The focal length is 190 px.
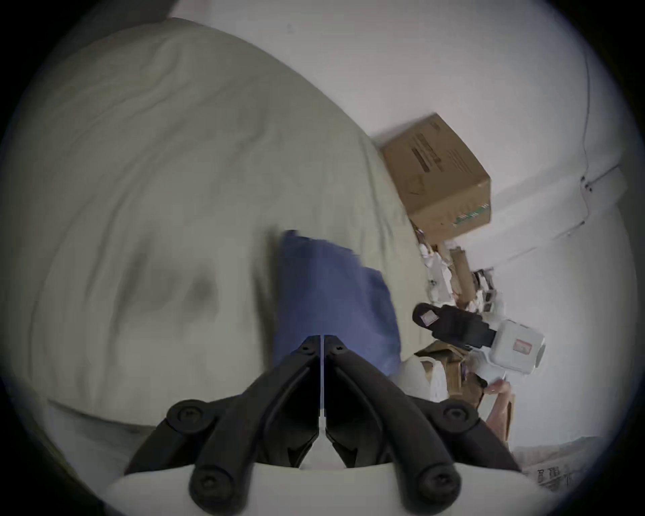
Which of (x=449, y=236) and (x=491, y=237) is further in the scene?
(x=491, y=237)

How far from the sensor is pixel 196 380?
110 millimetres

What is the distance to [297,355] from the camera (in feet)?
0.280

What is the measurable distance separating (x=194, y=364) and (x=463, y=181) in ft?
3.628

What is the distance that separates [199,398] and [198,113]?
34.0 cm

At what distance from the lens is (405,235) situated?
70.8cm

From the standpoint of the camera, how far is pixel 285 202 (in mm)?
260

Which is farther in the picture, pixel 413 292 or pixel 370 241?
pixel 413 292

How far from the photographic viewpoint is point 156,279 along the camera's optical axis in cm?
11.5

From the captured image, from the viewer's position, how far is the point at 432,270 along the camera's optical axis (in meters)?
0.842

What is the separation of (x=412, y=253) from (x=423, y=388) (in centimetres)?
49.1

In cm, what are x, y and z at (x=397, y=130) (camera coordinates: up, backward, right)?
(84.1, -100.6, 48.8)

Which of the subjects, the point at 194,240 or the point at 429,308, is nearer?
the point at 194,240

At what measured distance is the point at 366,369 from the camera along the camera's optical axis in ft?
0.232

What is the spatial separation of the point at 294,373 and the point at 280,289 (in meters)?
0.140

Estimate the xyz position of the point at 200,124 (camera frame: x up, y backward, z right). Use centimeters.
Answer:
(18.5, -18.3, -16.7)

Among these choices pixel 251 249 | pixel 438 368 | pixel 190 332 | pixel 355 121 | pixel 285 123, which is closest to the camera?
pixel 190 332

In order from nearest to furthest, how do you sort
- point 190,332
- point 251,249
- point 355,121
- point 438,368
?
point 190,332 < point 251,249 < point 438,368 < point 355,121

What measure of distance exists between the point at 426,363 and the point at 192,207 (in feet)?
3.074

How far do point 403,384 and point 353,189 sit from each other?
0.468 m

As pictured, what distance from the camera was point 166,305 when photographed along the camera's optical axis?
0.116 meters

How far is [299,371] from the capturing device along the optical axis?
73mm

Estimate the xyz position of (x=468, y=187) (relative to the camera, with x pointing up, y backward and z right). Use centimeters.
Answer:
(34.4, -70.8, 70.1)
